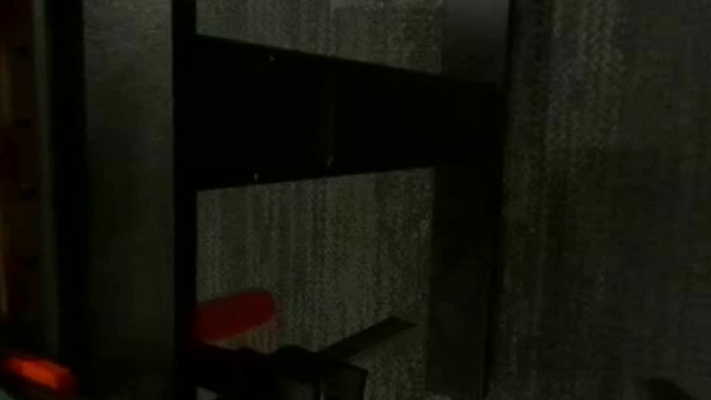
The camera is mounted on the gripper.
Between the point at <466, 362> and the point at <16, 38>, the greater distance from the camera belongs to the point at <466, 362>.
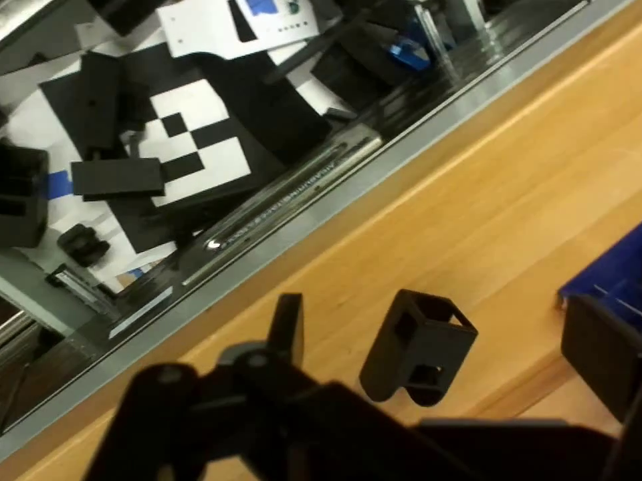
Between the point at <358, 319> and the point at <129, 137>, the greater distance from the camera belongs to the point at <129, 137>.
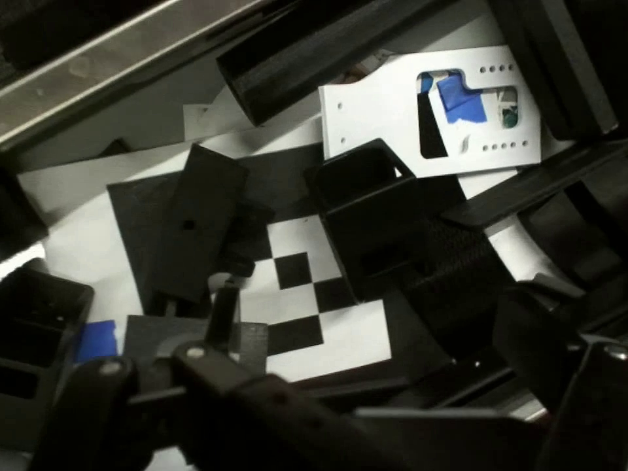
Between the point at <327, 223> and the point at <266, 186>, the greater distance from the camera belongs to the point at <266, 186>.
